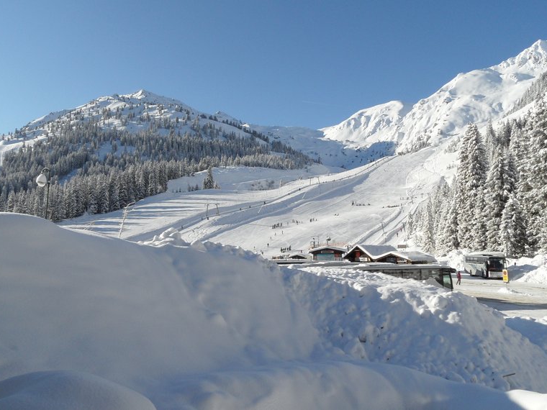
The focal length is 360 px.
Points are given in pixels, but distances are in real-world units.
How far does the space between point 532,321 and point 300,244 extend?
5371cm

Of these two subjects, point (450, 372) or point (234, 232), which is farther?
point (234, 232)

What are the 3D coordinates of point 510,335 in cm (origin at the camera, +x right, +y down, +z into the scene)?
(664, 369, 1075)

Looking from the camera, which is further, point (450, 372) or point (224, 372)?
point (450, 372)

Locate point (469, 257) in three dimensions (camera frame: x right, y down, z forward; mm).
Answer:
(20556, 5592, 39887)

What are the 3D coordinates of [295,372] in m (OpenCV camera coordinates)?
(0.35, 2.78, 6.02)

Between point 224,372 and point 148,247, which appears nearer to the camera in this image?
point 224,372

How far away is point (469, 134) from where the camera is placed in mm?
47201

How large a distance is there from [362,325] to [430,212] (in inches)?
2537

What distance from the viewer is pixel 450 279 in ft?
63.8

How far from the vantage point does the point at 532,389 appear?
952 centimetres

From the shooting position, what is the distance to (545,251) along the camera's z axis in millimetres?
33414

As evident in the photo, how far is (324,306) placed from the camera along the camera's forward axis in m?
10.9

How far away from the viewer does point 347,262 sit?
22.6 m

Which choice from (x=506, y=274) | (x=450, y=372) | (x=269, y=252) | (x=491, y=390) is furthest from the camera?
(x=269, y=252)

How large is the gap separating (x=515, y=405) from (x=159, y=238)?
9395mm

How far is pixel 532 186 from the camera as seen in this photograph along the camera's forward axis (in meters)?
35.6

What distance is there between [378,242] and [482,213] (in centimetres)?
3112

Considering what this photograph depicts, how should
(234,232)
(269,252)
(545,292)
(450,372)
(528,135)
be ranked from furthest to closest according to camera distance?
(234,232) > (269,252) > (528,135) > (545,292) > (450,372)

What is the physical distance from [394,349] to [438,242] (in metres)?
49.4

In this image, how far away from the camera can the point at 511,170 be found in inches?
1655

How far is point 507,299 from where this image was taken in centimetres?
2187

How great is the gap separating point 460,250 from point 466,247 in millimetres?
1307
